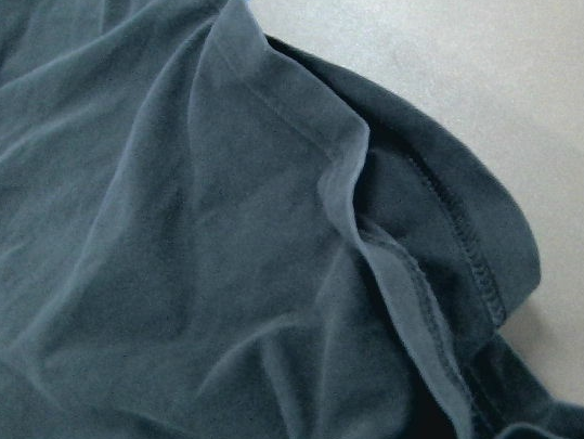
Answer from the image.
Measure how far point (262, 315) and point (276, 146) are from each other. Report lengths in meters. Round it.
About 0.07 m.
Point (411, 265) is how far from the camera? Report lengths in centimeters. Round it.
About 16 cm.
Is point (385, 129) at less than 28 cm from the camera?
Yep.
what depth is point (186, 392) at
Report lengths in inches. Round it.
About 7 in.
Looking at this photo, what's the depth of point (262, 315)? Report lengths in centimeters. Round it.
About 18 cm.
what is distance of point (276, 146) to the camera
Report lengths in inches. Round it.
About 8 in.
